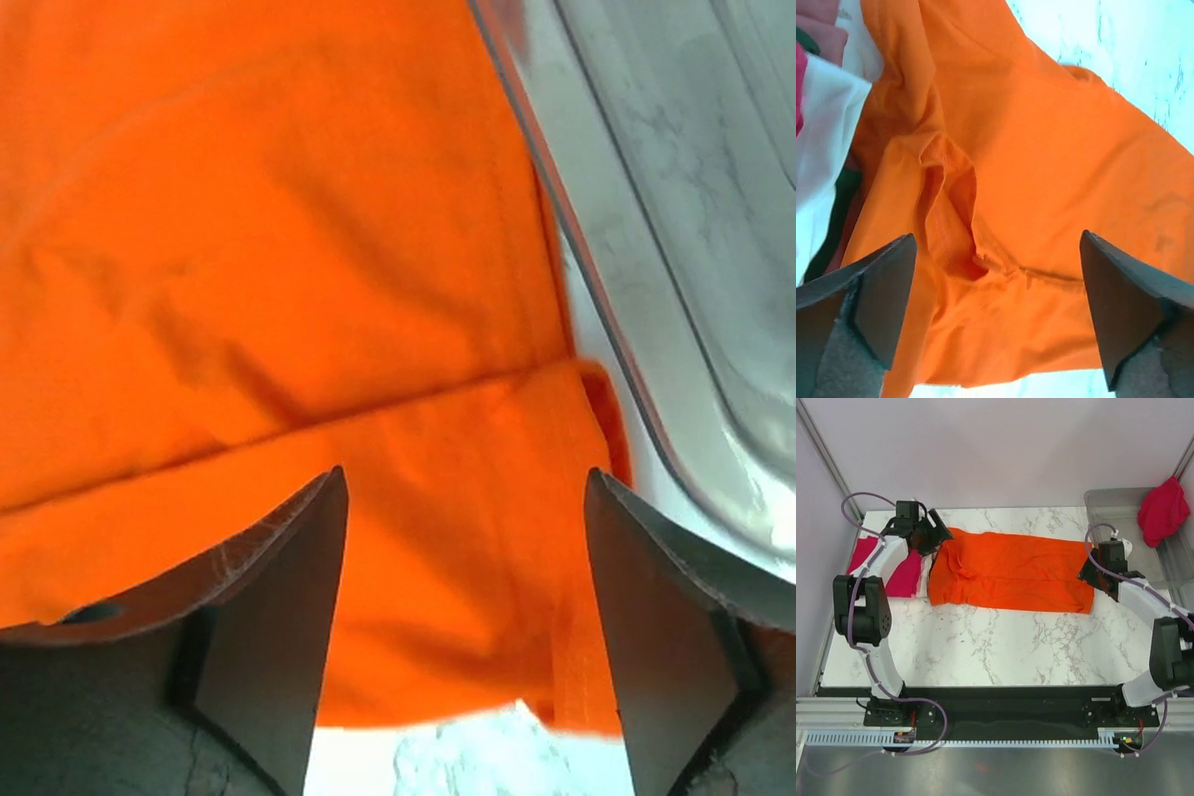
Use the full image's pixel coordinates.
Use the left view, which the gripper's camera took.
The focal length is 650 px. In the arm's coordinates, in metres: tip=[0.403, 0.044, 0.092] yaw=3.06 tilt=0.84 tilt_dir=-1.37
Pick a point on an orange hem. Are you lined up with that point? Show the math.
Orange hem: pixel (277, 249)
Where the gripper would land, going straight down: (527, 447)
Offset right in the image ≈ -0.092 m
Offset up in the image ≈ 0.069 m
Image right, in the arm's axes = (cos(yaw), sin(yaw)) = (cos(3.06), sin(3.06)) = (-0.997, 0.082)
Image up, in the arm's axes = (-sin(yaw), cos(yaw)) = (-0.082, -0.997)
Move = offset right · image right + offset up · image up = -0.092 · (-0.997, 0.082) + 0.069 · (-0.082, -0.997) = (0.086, -0.076) m
New position = tip + move = (0.403, 0.044) + (0.086, -0.076) = (0.489, -0.032) m
Distance to move = √(0.086² + (-0.076)²) = 0.115 m
Lined up (within 0.02 m)? 0.115 ≥ 0.02, so no
